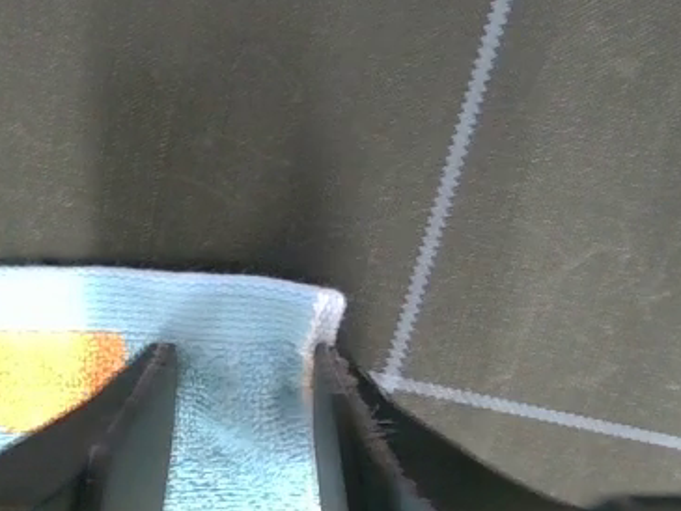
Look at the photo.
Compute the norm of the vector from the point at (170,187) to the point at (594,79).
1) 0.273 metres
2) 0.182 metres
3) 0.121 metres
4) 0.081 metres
4) 0.081 metres
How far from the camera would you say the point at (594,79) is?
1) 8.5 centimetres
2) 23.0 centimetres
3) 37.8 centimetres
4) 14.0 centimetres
4) 14.0 centimetres
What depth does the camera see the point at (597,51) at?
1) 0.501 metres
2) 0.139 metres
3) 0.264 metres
2) 0.139 metres
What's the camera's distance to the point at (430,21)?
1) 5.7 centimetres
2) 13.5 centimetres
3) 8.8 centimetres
2) 13.5 centimetres
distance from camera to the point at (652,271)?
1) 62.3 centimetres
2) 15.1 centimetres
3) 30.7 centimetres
2) 15.1 centimetres
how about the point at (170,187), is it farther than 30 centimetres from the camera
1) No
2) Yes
1) No
